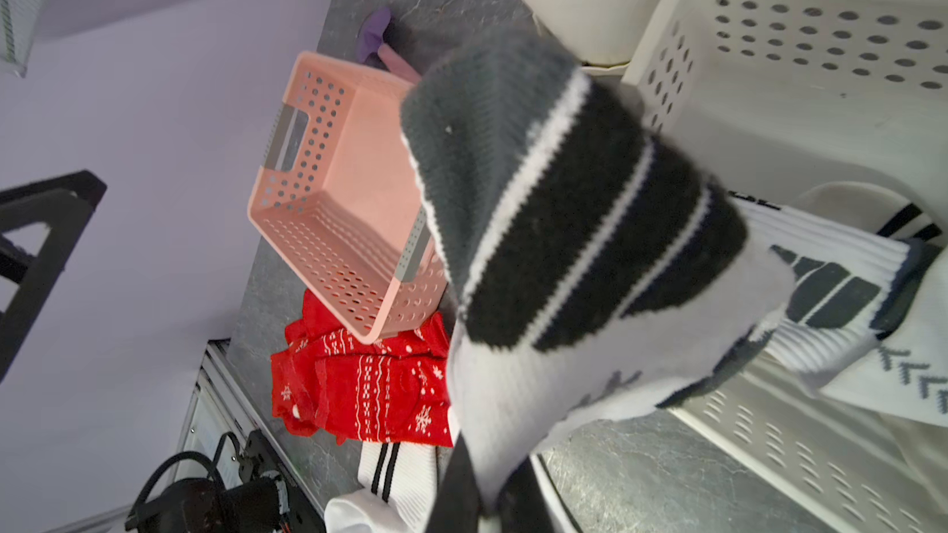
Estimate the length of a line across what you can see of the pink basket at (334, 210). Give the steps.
Real size ≈ 31.1 cm
Opposite edges: (312, 53), (364, 343)
Size in the image = √((364 - 312)² + (343 - 53)²) = 295 px
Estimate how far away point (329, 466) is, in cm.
46.0
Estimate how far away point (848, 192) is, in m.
0.227
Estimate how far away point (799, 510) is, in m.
0.227
